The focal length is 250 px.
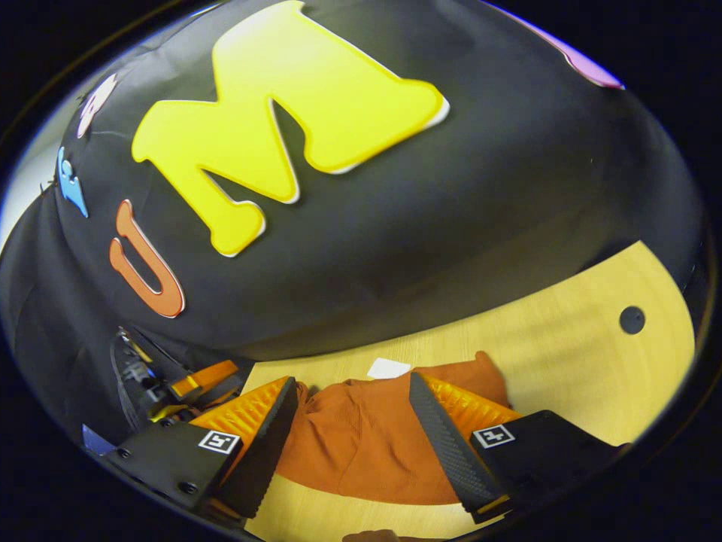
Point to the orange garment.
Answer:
(358, 444)

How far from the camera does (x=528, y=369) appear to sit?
0.267m

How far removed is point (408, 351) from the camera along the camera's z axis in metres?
0.450

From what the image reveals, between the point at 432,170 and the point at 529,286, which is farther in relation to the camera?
the point at 529,286

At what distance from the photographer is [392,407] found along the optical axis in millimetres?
351

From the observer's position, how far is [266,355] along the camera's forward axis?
59.6cm

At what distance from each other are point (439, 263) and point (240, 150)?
276 millimetres

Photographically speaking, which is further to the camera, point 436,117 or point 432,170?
point 432,170

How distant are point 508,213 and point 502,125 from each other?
0.364 feet

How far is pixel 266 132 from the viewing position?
0.619 feet

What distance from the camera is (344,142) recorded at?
0.194 m

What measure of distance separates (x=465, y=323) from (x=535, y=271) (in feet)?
0.582

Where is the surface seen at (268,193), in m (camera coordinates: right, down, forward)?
(-0.100, -0.096, 0.238)

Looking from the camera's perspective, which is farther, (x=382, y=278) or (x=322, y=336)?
(x=322, y=336)

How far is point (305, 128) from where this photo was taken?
185 millimetres

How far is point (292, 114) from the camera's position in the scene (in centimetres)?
17.5

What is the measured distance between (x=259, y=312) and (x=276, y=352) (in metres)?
0.229

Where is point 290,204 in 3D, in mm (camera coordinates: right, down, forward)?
(-76, -82, 245)
